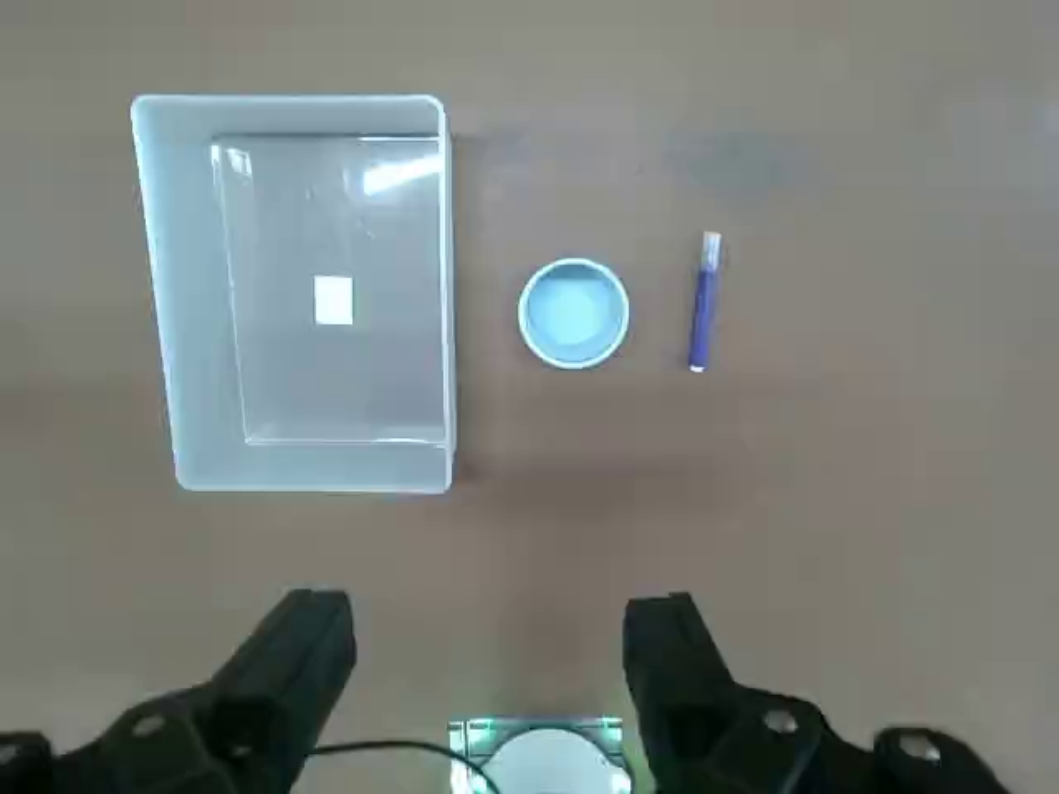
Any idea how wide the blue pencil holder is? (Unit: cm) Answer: That'd be about 10.2 centimeters.
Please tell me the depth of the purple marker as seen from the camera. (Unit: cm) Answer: 60.6 centimeters, roughly.
